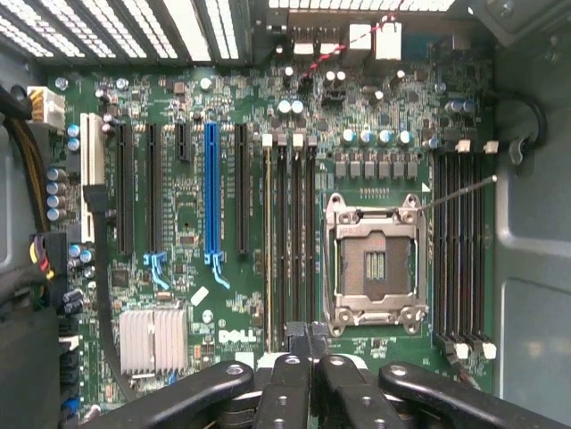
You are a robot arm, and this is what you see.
What's the camera depth reading for pixel (x=438, y=51)?
0.251 m
Give me the direct distance from pixel (x=73, y=28) to pixel (x=438, y=51).
0.238 m
Depth of pixel (x=73, y=28) from the viewer?
0.197 m
Between pixel (x=69, y=76) and pixel (x=256, y=221), how far is it?
0.167 m
Could you estimate how far pixel (x=250, y=407) is from the camera?
0.093 m
Pixel (x=256, y=221) — depth?
0.252 m
